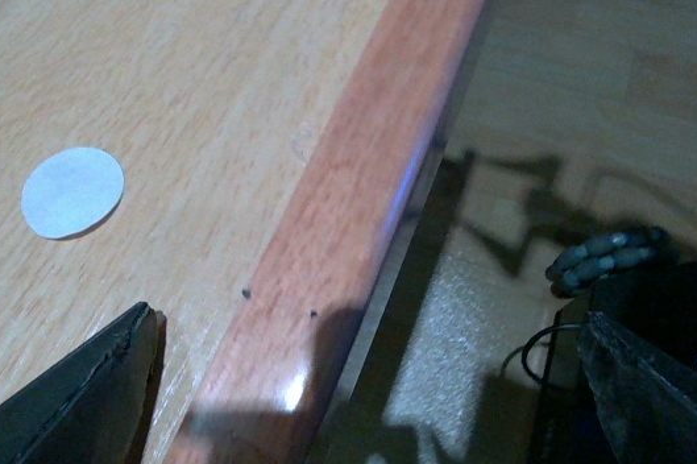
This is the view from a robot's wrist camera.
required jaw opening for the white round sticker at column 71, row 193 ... 2.5 centimeters.
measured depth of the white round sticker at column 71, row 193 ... 12.6 centimeters.
